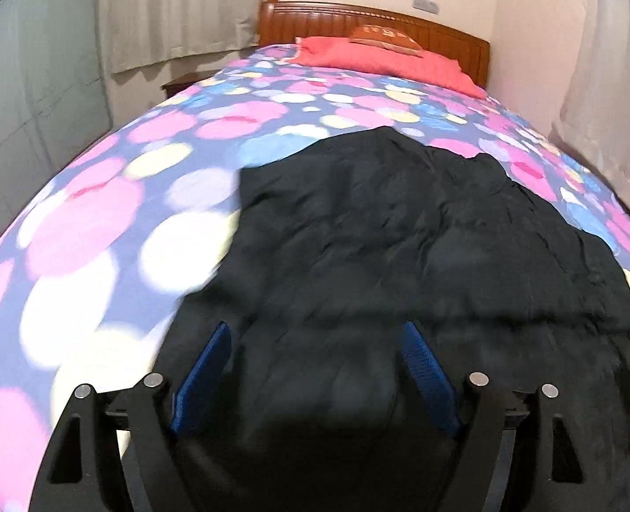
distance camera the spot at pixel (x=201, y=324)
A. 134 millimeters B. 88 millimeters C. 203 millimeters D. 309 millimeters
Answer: A. 134 millimeters
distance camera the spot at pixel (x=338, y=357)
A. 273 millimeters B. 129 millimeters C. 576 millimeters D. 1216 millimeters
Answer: B. 129 millimeters
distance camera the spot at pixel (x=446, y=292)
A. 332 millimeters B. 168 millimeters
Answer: B. 168 millimeters
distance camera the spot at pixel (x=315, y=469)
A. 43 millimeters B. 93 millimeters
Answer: B. 93 millimeters
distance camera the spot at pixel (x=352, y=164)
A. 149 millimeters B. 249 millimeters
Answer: B. 249 millimeters
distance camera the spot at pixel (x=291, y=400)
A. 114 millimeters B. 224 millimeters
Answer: A. 114 millimeters
